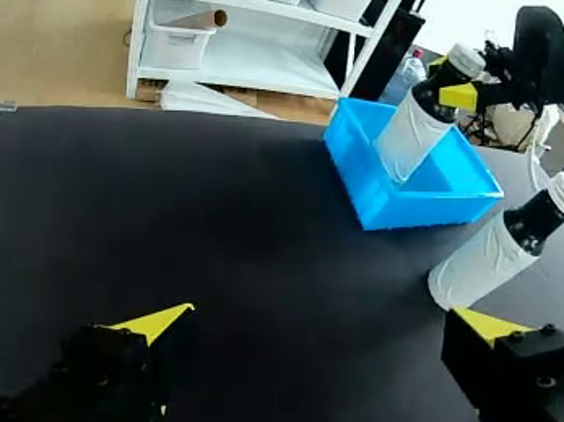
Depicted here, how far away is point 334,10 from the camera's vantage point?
133.3 cm

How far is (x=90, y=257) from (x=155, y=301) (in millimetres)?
71

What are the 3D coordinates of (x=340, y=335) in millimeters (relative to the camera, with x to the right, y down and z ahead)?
(52, 116, 300)

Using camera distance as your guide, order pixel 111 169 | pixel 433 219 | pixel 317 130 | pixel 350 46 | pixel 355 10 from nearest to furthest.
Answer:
pixel 111 169 → pixel 433 219 → pixel 317 130 → pixel 355 10 → pixel 350 46

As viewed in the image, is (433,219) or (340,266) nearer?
(340,266)

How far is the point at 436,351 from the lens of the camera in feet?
1.030

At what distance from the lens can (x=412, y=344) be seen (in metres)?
0.312

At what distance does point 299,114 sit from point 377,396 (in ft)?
5.392

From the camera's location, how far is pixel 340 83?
1.871 metres

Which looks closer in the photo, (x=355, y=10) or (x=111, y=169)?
(x=111, y=169)

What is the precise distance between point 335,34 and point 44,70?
1.723m

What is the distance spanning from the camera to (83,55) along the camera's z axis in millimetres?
1574

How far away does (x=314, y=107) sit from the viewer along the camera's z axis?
6.042 ft

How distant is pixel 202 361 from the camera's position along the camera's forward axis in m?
0.249

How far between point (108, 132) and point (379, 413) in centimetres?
40.4

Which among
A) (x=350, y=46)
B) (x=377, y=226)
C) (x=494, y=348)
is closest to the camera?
(x=494, y=348)

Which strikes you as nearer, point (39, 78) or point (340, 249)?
point (340, 249)

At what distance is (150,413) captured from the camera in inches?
2.73

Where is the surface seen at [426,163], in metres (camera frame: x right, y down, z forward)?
(0.238, -0.078, 0.526)

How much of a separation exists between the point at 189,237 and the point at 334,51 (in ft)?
6.316

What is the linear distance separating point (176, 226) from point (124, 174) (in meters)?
0.083

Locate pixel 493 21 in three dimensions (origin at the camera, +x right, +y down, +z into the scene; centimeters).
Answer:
(155.2, -140.5, 190.5)

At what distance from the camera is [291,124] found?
474 millimetres
